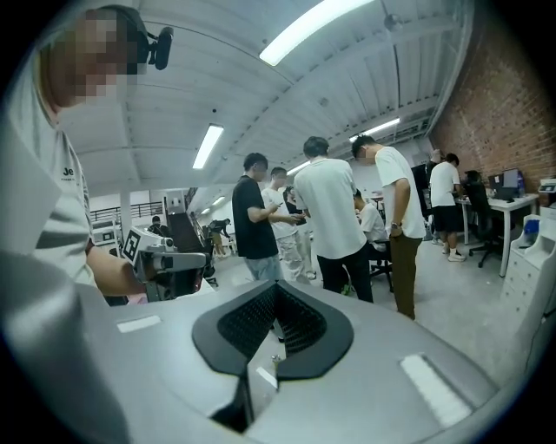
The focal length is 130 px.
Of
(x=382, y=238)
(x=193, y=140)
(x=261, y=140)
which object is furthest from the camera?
(x=261, y=140)

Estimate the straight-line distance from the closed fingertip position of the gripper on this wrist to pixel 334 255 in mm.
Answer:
802

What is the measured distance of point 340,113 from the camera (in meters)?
2.031

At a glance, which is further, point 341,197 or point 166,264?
point 341,197

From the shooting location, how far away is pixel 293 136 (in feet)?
8.795

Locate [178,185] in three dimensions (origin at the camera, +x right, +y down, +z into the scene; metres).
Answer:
(-2.787, -0.910, 3.094)

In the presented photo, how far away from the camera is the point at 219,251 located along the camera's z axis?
416.2 cm

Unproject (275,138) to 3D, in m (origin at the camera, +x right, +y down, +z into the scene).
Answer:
(-0.074, -1.734, 2.621)

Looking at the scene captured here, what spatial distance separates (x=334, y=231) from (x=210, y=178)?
395.0 centimetres

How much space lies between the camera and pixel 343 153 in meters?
3.446

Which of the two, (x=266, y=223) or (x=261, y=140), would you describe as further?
(x=261, y=140)

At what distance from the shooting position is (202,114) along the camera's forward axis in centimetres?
149.6

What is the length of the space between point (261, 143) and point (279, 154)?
31.68 inches

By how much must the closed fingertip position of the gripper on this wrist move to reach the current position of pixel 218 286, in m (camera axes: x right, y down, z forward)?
(-1.333, 1.467, 2.473)

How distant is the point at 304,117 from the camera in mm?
2087

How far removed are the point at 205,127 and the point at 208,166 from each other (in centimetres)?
147.2

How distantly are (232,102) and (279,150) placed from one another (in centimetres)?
184.6

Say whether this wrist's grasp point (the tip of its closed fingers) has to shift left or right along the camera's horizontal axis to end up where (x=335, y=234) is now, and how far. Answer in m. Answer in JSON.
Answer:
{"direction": "right", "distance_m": 0.359}

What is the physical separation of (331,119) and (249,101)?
1667mm

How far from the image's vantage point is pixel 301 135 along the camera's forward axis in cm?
268.7

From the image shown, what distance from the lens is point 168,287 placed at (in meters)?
0.189

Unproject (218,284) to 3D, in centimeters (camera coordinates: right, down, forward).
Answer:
(-138.7, 153.4, 268.0)

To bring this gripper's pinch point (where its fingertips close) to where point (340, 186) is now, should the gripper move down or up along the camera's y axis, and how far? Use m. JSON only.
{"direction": "up", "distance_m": 0.249}

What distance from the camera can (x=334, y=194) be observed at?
762mm

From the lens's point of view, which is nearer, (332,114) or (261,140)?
(332,114)

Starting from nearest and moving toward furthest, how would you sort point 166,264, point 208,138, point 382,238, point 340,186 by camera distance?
1. point 166,264
2. point 340,186
3. point 382,238
4. point 208,138

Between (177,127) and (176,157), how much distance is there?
0.933m
